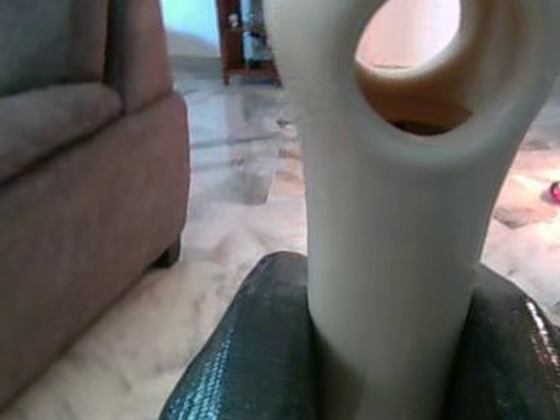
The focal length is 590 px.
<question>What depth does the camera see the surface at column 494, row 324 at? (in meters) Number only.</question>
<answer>0.072</answer>
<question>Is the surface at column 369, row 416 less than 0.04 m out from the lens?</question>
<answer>no</answer>
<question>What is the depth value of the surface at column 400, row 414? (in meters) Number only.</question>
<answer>0.077</answer>
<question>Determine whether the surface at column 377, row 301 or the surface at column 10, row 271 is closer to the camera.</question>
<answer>surface at column 377, row 301</answer>
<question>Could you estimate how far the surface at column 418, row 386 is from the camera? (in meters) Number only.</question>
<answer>0.073</answer>
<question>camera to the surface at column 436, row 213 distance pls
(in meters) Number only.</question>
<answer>0.060</answer>
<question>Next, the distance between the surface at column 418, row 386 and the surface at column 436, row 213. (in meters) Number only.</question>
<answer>0.026</answer>
